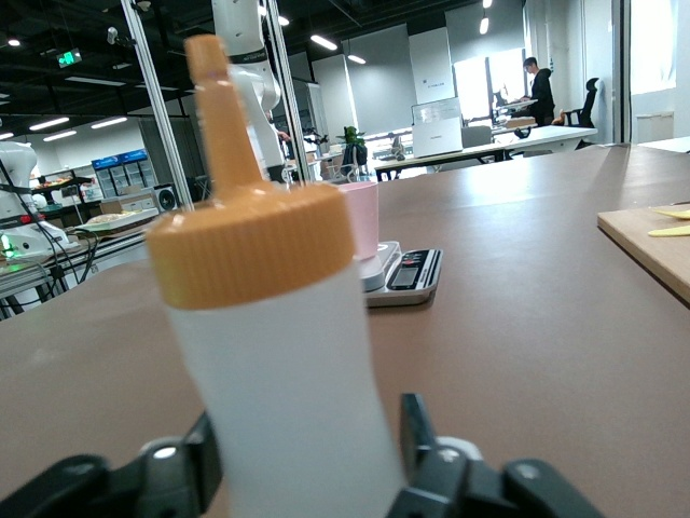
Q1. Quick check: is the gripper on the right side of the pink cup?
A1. No

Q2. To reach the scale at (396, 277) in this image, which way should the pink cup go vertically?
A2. down

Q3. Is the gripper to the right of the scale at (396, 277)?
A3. No

